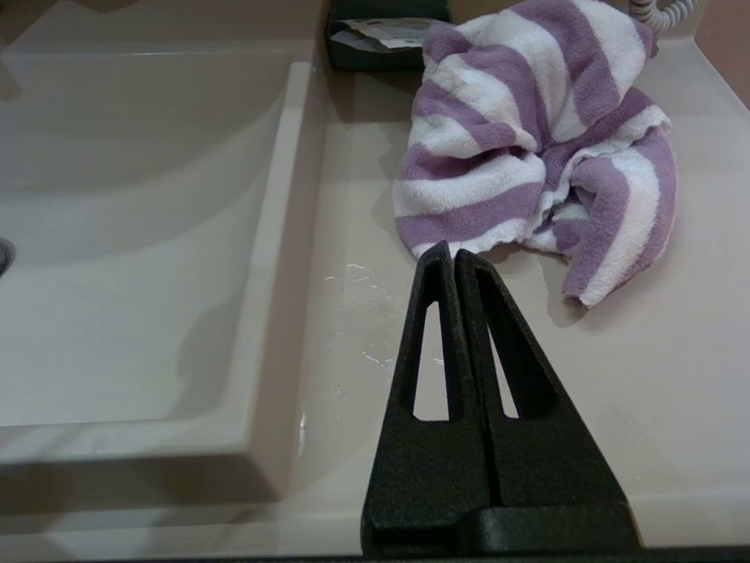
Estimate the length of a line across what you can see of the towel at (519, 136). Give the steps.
Physical span ≈ 16.6 cm
Edges: (412, 113), (675, 171)
Apparent span = sqrt((675 - 412)^2 + (171 - 113)^2) = 269 px
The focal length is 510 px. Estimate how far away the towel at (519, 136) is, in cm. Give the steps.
Depth = focal length * physical span / apparent span = 510 * 16.6 / 269 = 31.5 cm
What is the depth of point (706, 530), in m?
0.22
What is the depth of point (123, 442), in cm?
19.7
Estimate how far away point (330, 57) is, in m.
0.42
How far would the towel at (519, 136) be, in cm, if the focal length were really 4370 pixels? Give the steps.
Depth = focal length * physical span / apparent span = 4370 * 16.6 / 269 = 269.7 cm
